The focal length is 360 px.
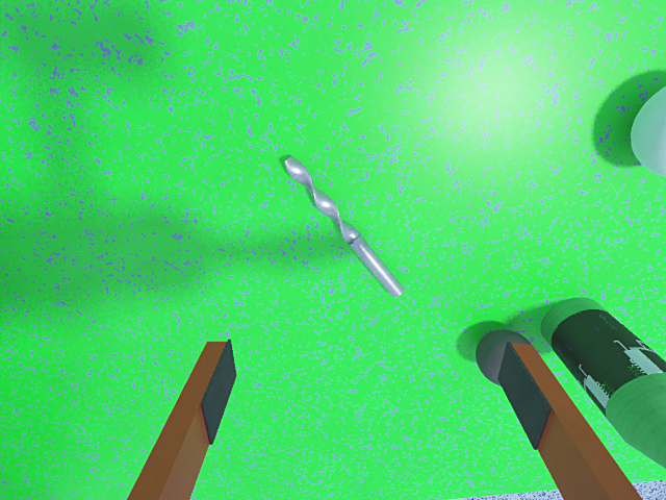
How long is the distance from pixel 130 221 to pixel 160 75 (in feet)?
0.310

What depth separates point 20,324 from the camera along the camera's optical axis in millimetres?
276

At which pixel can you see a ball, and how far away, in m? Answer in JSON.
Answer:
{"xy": [494, 351], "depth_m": 0.246}

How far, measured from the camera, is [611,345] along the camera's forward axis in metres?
0.216

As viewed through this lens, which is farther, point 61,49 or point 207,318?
point 207,318

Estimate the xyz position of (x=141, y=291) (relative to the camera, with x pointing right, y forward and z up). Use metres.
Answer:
(-0.139, 0.262, -0.030)

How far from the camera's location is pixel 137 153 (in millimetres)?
219

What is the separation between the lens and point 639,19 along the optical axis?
18.6cm

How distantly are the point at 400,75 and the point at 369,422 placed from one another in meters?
0.274

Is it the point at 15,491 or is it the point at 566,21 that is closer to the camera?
the point at 566,21

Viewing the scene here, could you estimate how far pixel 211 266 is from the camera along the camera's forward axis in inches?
9.92

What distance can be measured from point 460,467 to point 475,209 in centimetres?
25.7

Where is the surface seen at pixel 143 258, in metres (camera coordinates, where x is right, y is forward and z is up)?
(-0.132, 0.250, -0.006)

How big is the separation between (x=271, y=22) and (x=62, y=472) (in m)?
0.440

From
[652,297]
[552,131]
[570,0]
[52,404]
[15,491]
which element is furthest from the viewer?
[15,491]

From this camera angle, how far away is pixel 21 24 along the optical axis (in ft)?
0.626

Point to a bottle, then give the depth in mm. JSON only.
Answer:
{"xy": [612, 371], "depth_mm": 205}

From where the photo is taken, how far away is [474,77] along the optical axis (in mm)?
199

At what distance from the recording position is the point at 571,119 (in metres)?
0.207
